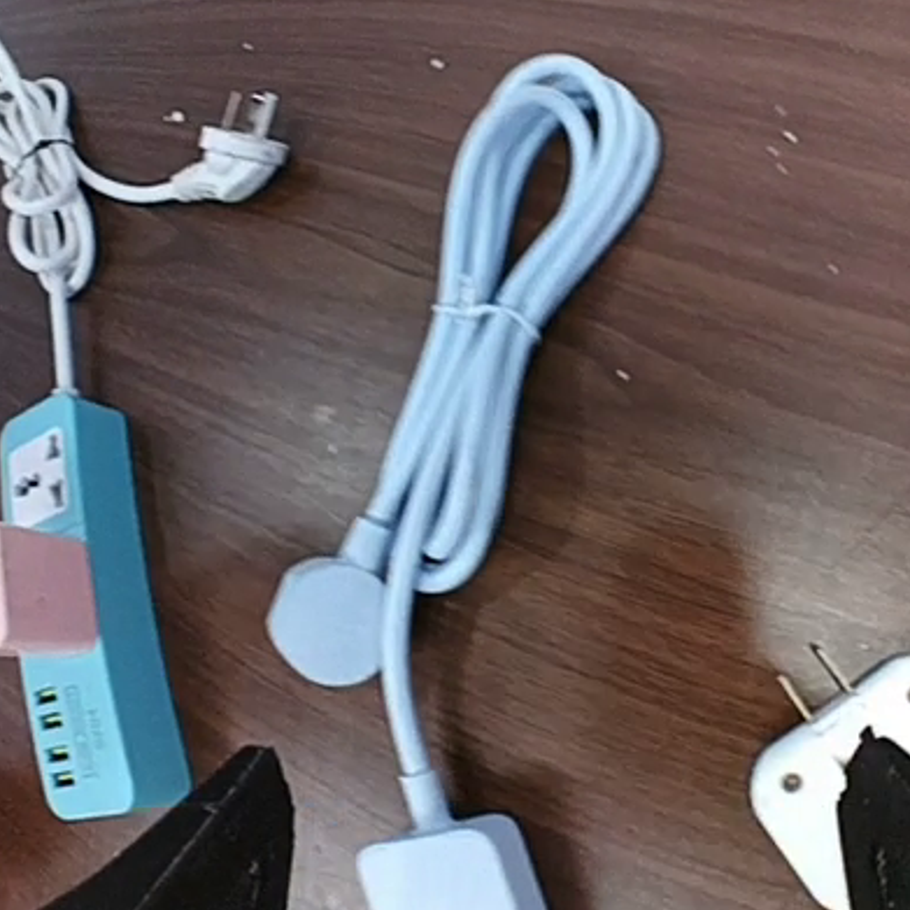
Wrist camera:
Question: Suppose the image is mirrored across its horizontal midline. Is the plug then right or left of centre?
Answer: Left

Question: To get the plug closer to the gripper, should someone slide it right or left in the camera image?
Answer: Right

